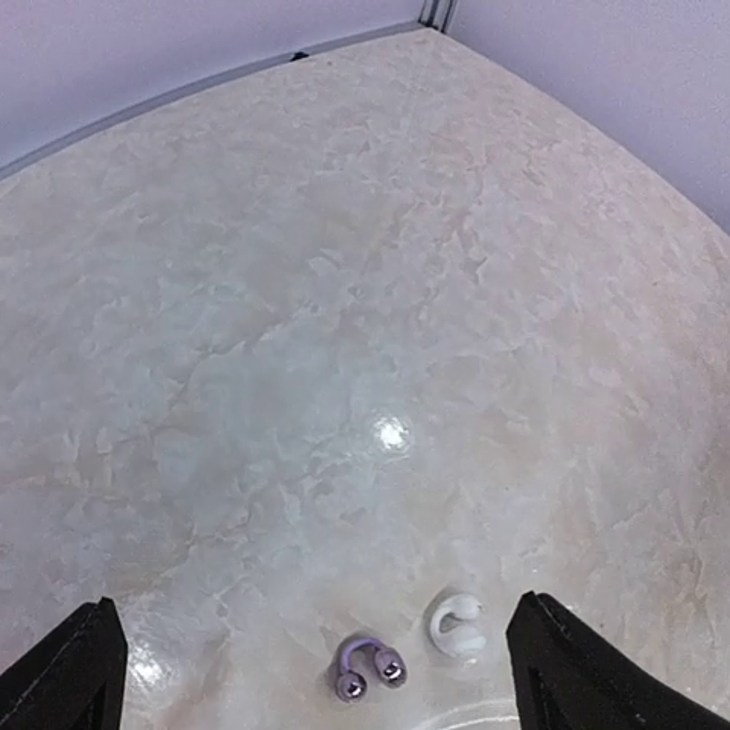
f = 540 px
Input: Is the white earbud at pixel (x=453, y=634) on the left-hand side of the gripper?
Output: no
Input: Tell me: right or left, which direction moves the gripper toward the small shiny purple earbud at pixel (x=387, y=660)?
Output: right
